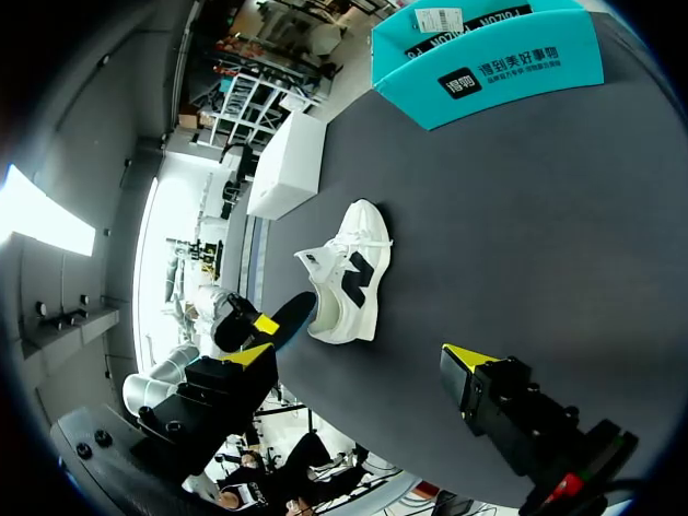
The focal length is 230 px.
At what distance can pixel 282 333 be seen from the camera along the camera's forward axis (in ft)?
1.12

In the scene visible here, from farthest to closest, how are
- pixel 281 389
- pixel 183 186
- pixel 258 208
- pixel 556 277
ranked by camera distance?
pixel 183 186, pixel 281 389, pixel 258 208, pixel 556 277

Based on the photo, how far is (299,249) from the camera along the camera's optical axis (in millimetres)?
762

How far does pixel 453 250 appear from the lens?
328 millimetres

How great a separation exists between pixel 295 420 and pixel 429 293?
2.87 metres

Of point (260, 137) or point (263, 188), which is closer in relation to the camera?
point (263, 188)

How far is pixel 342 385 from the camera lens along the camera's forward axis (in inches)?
19.46

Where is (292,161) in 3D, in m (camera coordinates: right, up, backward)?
(-0.162, 0.299, -0.656)

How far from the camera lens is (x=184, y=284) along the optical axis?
212.3cm

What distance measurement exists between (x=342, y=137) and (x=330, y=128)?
12.6cm

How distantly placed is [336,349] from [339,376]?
0.230ft

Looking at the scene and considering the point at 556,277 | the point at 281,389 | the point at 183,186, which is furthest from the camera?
the point at 183,186

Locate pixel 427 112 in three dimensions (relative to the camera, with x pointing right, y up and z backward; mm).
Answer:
(144, 266, -334)

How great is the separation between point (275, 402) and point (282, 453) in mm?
1727

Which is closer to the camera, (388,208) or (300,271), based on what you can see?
(388,208)

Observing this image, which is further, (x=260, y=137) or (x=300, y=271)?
(x=260, y=137)

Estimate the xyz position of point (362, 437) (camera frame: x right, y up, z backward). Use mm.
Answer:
(36, -415, -411)

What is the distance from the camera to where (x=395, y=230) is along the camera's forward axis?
1.422ft

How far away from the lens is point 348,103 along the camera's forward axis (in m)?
2.27

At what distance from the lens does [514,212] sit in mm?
251

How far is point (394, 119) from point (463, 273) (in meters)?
0.40

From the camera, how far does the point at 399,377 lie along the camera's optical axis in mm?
370

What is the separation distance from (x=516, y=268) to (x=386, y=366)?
0.29 metres
